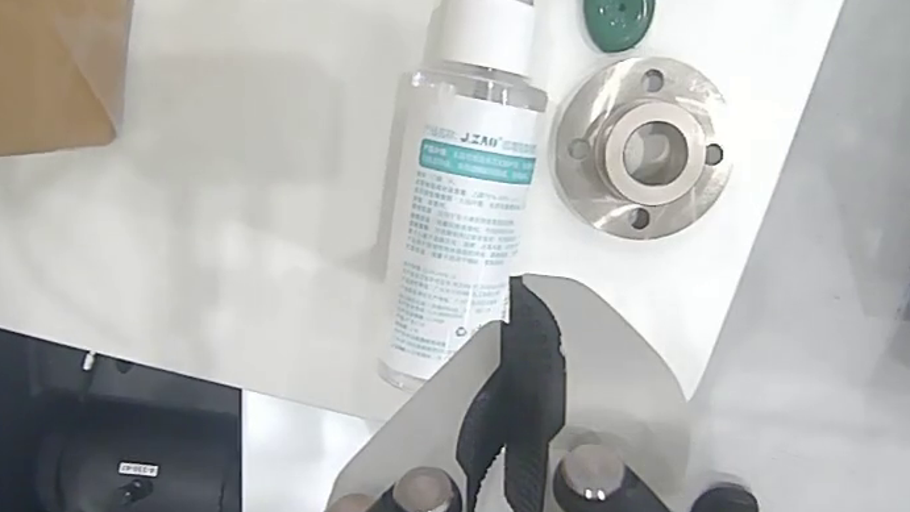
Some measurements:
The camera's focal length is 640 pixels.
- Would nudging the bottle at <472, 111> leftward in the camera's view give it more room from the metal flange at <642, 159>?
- Yes
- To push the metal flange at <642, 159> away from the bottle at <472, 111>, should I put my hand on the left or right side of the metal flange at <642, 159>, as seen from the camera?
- Left
